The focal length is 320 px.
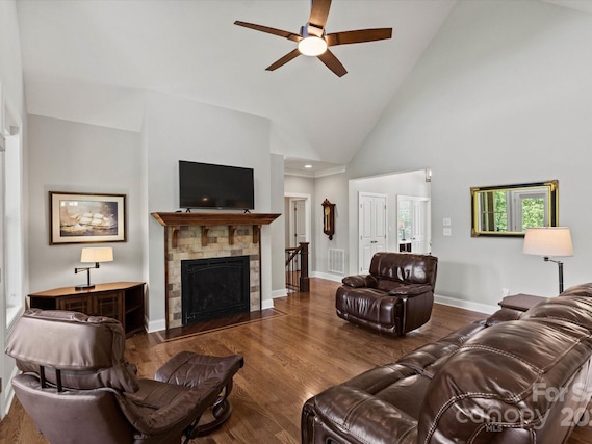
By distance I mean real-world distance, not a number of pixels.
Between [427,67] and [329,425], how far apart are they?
5849 mm

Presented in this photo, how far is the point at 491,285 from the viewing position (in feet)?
15.5

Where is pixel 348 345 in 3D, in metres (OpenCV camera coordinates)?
(0.60, 1.41, 3.59)

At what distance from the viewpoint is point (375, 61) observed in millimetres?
5136

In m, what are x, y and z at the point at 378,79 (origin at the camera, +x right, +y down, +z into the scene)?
(1.46, -2.52, 5.53)

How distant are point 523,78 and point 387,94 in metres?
2.22

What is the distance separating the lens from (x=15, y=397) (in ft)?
8.81

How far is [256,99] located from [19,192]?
316 centimetres

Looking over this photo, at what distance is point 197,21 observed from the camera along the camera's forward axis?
365cm

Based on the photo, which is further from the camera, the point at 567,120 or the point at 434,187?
the point at 434,187

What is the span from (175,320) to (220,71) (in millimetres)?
3445

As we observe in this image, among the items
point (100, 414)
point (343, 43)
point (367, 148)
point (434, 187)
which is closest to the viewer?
point (100, 414)

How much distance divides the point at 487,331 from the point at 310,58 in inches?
180

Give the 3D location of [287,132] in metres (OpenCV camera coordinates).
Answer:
(-0.14, -1.63, 5.76)

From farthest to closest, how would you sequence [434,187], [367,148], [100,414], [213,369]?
[367,148] → [434,187] → [213,369] → [100,414]

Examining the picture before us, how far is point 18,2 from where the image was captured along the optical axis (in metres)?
3.13

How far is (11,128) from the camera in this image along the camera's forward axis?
3254 mm

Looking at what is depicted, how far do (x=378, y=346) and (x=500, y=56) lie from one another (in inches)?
177

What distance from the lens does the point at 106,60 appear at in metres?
3.80

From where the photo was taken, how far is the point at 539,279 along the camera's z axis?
427 cm

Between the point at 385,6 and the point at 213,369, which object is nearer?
the point at 213,369

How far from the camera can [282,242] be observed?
242 inches

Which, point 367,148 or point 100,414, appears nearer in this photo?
point 100,414
